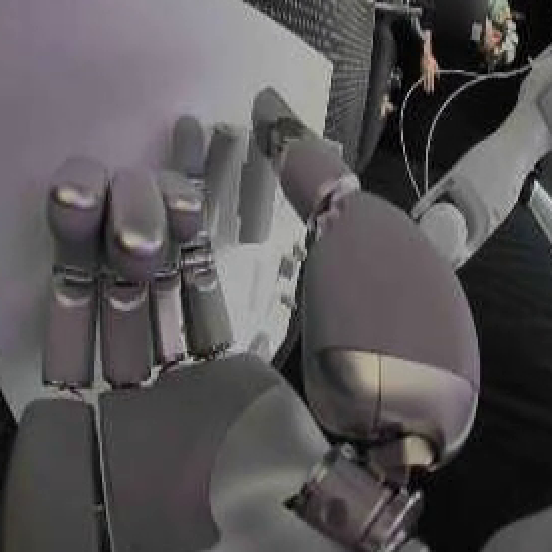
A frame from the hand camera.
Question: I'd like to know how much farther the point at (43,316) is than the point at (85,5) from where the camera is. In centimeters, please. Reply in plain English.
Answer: 3.1cm, approximately.

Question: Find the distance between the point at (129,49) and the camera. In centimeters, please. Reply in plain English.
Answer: Looks like 8.1cm.

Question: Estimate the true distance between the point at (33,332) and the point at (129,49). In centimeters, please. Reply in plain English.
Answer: Somewhere around 10.6cm.

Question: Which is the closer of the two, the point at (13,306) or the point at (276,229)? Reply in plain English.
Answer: The point at (13,306), I think.

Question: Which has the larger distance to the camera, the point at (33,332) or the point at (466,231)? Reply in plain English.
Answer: It's the point at (466,231).

